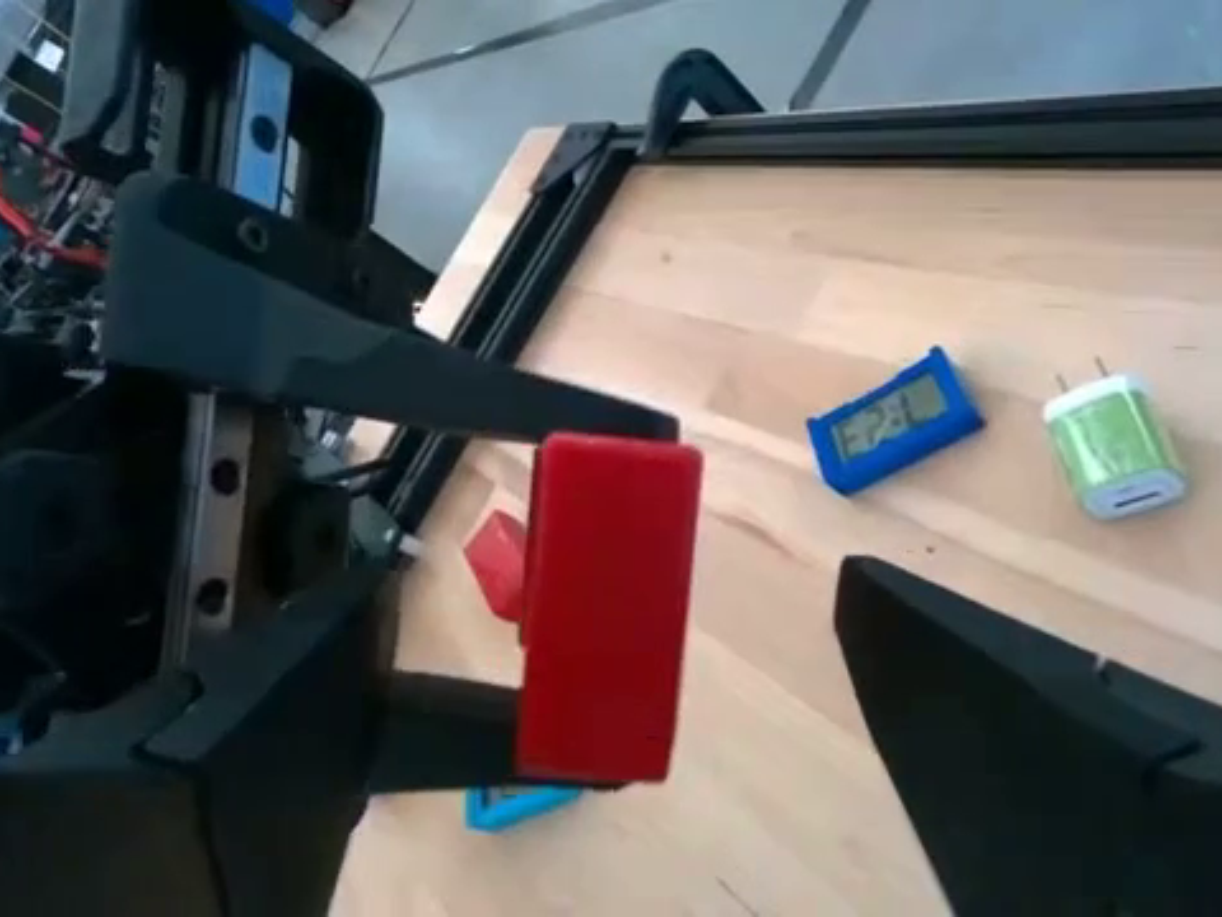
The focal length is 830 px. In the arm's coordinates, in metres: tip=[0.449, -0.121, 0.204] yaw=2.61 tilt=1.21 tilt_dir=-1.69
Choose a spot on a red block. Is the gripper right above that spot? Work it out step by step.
Red block: pixel (604, 607)
Going straight down, the gripper lands at: (1153, 858)
Offset right in the image ≈ 0.013 m, after correcting for the viewing angle (in raw pixels, the point is left of the landing spot)
Offset up in the image ≈ -0.014 m, after correcting for the viewing angle (in raw pixels, the point is above the landing spot)
Image right, in the arm's axes = (cos(yaw), sin(yaw)) = (cos(2.61), sin(2.61)) = (-0.862, 0.507)
Image up, in the arm's axes = (-sin(yaw), cos(yaw)) = (-0.507, -0.862)
Move = offset right × image right + offset up × image up = 0.013 × (-0.862, 0.507) + (-0.014) × (-0.507, -0.862) = (-0.004, 0.019) m
Target = tip + move = (0.449, -0.121) + (-0.004, 0.019) = (0.445, -0.102) m
Distance to move = √((-0.004)² + 0.019²) = 0.019 m
Lined up (within 0.02 m)? 0.019 < 0.02, so yes
